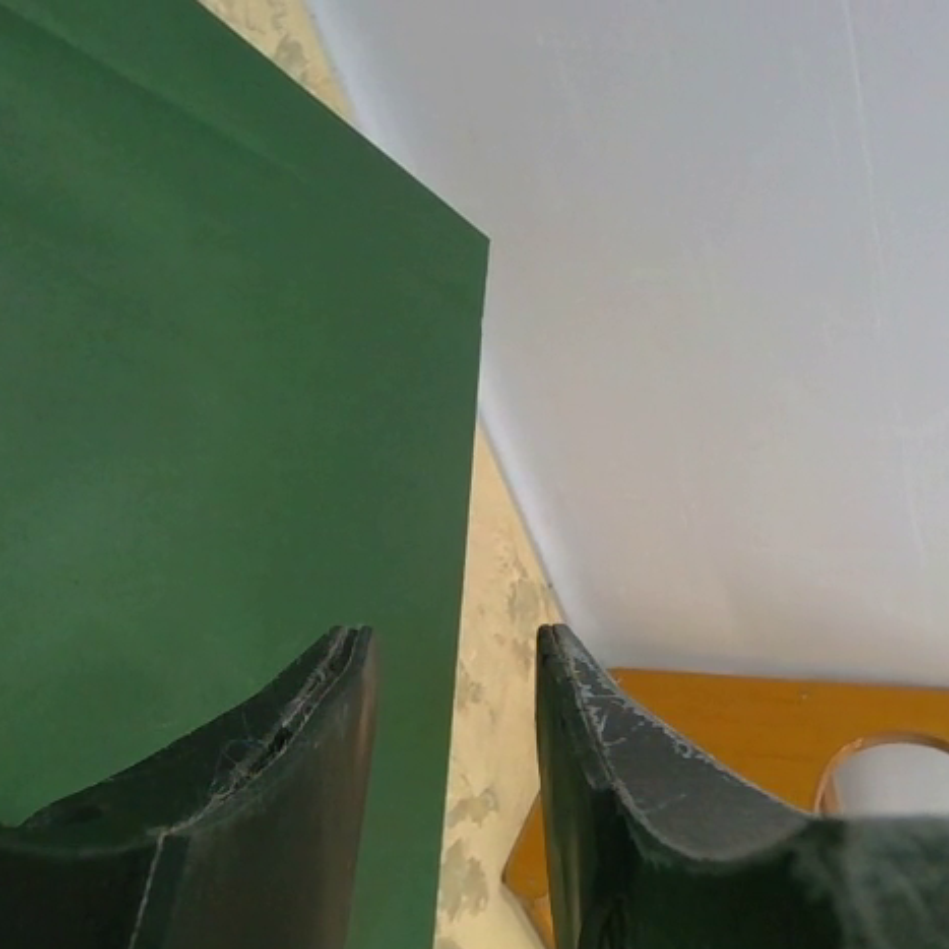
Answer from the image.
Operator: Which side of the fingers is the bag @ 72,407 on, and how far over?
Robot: 3.9 inches left
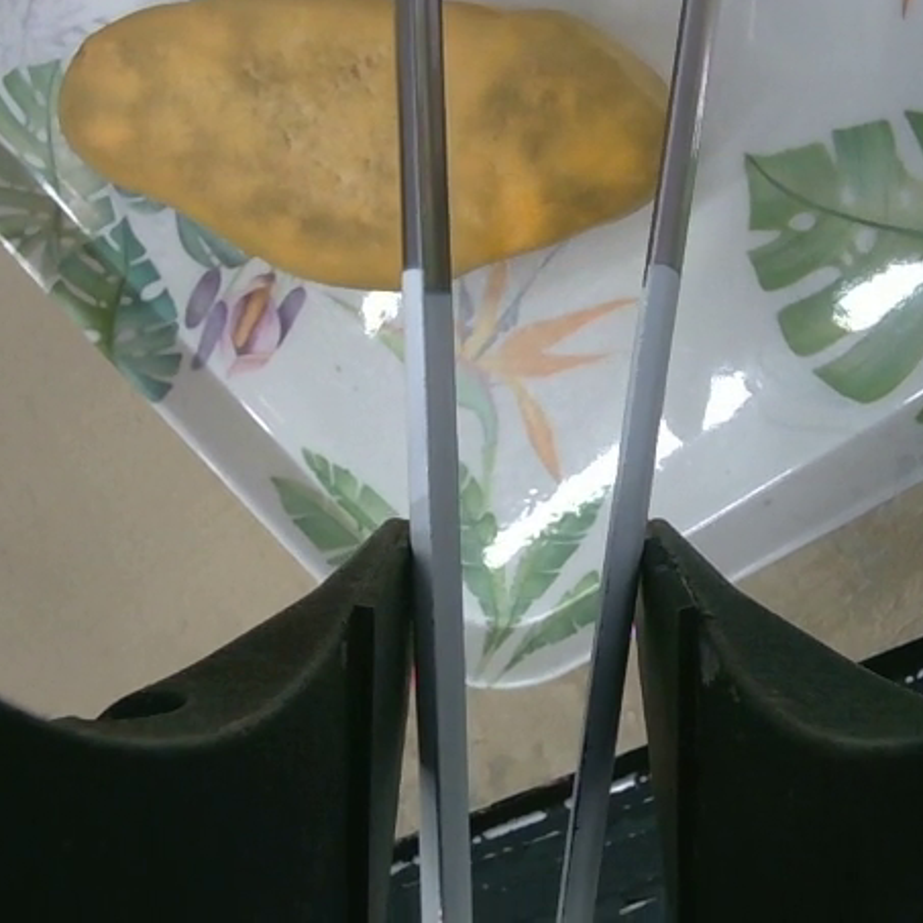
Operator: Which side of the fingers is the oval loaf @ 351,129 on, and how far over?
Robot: 1.4 inches left
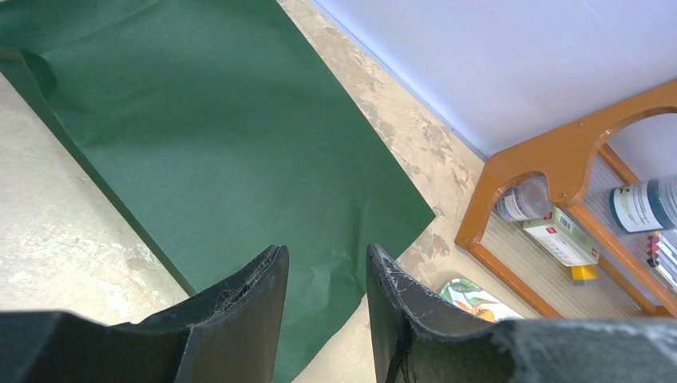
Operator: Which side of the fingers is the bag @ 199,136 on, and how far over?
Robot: 4.7 inches left
